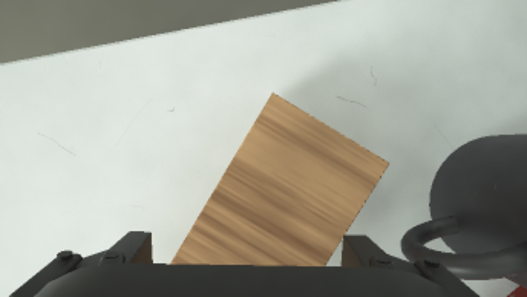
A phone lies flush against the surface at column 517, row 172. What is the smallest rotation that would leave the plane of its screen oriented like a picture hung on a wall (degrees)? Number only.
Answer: 0
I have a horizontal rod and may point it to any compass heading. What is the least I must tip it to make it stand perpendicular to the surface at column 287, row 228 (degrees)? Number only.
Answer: 90
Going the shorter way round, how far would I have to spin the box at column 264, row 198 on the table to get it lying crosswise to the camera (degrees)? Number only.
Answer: 59
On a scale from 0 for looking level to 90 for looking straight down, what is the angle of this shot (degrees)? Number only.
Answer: 87
